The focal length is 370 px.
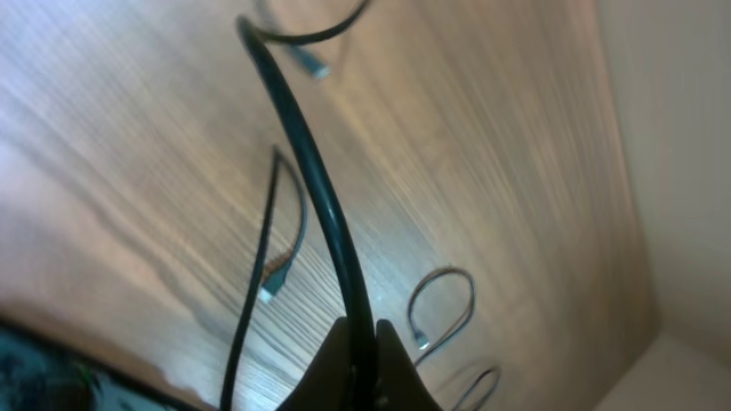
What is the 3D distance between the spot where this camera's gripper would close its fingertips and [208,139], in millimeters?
310

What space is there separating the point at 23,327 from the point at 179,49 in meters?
0.289

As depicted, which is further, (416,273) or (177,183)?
(416,273)

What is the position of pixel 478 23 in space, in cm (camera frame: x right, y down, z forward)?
(13.2, -21.7, 43.6)

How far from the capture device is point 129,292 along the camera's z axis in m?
0.364

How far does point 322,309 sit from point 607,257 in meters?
0.595

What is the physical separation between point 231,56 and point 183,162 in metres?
0.108

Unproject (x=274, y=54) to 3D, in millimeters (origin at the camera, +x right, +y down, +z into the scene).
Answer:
(-87, -144, 350)

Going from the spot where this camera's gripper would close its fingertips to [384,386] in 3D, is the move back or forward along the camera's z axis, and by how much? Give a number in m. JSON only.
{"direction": "back", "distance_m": 0.034}

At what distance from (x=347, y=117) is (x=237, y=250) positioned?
7.37 inches

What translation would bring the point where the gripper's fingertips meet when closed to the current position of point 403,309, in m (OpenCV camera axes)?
(0.055, 0.116, 0.439)

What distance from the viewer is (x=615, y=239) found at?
0.721 m

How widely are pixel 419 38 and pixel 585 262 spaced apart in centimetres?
54.7

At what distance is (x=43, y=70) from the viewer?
28.3cm

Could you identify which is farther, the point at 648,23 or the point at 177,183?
the point at 648,23

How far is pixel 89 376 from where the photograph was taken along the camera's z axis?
341mm

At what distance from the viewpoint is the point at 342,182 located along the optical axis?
0.425 m

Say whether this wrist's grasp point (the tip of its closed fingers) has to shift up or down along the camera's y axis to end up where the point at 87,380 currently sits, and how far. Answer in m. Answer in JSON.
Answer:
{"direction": "down", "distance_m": 0.127}

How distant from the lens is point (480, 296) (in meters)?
0.600

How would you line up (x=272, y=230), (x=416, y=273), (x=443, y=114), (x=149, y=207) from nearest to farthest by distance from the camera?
(x=149, y=207) < (x=272, y=230) < (x=443, y=114) < (x=416, y=273)

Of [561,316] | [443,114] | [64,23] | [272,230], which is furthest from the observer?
[561,316]

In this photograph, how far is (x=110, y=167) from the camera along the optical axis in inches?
12.70

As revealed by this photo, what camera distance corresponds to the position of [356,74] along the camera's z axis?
392 millimetres

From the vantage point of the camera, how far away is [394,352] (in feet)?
0.240

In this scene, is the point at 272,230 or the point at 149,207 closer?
the point at 149,207

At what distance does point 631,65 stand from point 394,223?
1.373ft

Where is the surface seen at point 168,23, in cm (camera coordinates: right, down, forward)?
(-16.5, -15.3, 30.7)
